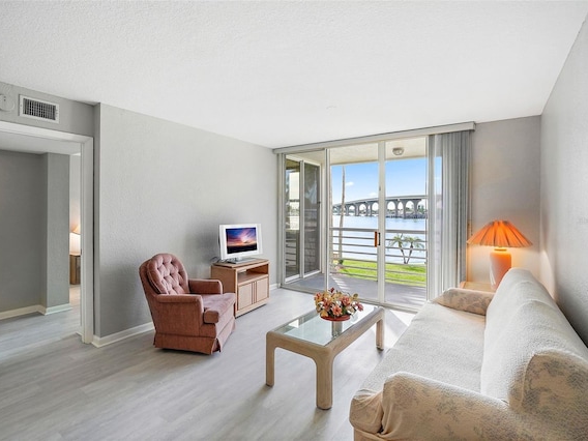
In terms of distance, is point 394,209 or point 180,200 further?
point 394,209

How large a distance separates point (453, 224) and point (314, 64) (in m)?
2.69

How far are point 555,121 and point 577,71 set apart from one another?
0.81 m

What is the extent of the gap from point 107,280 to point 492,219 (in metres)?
4.29

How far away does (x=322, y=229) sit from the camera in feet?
17.8

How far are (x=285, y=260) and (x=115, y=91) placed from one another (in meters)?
3.62

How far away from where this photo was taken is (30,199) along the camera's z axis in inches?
160

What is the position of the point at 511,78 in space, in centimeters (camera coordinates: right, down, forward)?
(172, -112, 255)

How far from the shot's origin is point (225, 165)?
4.45 metres

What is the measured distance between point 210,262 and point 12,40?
295cm

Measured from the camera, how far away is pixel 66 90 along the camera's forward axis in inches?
107

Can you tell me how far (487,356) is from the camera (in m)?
1.77

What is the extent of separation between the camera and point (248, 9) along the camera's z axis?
65.7 inches

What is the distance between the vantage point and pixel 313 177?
5.66m

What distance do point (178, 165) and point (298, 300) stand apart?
8.36 feet

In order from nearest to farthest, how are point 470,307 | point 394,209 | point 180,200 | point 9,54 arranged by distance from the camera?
1. point 9,54
2. point 470,307
3. point 180,200
4. point 394,209

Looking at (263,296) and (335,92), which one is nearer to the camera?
(335,92)

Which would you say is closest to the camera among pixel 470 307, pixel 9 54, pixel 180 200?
pixel 9 54

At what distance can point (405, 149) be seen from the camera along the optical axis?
15.5 feet

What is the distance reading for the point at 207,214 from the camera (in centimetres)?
421

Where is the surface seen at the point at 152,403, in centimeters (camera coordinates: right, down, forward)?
(-98, 127, 215)

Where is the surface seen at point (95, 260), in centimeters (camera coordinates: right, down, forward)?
(-199, 40, 308)

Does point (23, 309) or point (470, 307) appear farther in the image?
point (23, 309)
